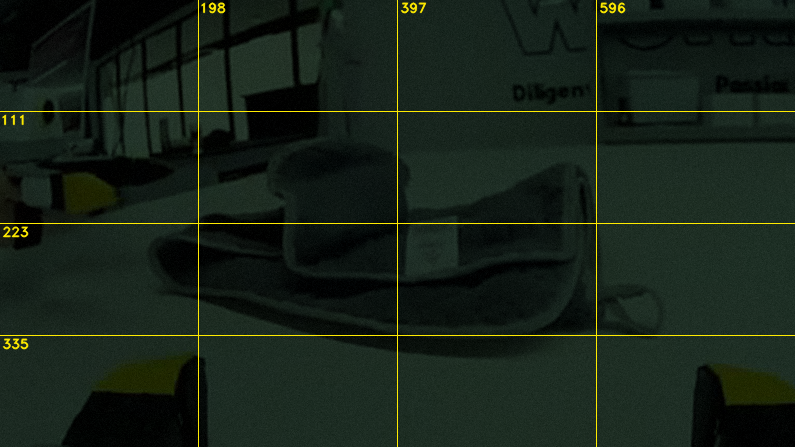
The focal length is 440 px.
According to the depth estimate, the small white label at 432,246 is 255 millimeters from the camera.
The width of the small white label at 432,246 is 31 millimeters.
